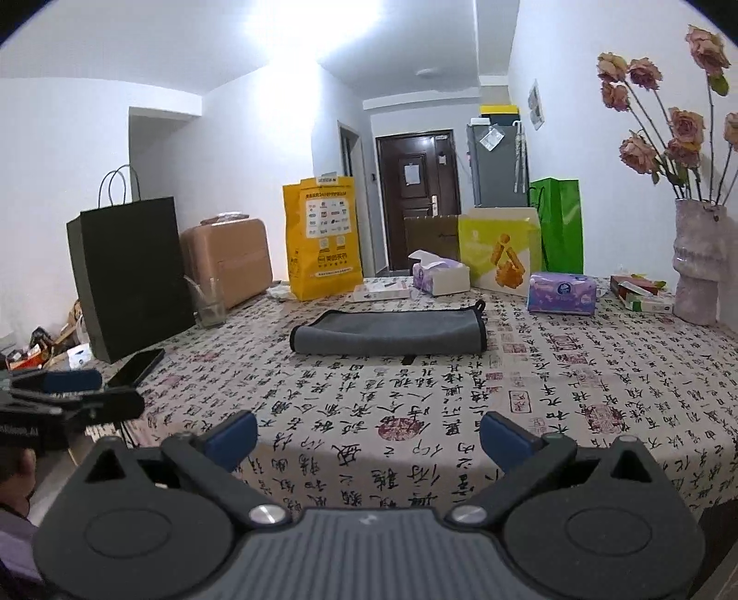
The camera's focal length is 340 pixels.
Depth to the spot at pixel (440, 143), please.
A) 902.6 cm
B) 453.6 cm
B) 453.6 cm
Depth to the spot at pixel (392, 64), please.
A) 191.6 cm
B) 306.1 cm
B) 306.1 cm
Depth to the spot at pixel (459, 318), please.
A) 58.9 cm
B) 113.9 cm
A) 58.9 cm
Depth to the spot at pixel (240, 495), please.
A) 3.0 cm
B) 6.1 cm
B) 6.1 cm
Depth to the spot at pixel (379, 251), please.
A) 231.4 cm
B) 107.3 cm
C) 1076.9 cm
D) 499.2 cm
D) 499.2 cm
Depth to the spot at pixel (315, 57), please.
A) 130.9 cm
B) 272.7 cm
B) 272.7 cm
